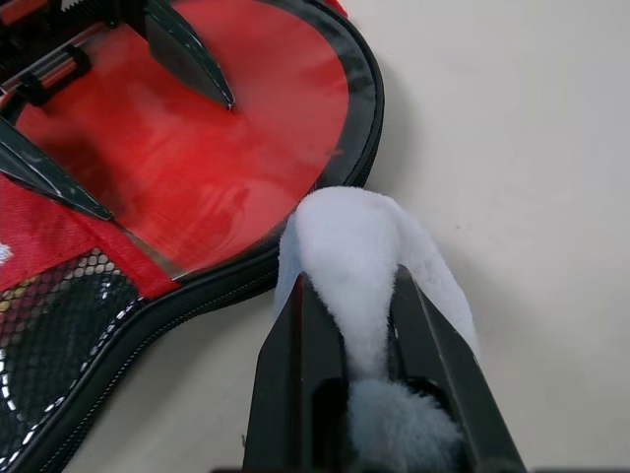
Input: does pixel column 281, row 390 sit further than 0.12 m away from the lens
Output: nope
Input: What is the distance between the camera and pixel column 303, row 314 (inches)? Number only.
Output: 2.7
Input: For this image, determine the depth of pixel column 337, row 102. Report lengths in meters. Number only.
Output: 0.176
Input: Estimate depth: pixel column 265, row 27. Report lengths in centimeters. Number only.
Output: 20.0
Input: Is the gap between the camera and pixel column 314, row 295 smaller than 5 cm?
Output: nope
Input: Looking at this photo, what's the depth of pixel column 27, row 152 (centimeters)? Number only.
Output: 13.7
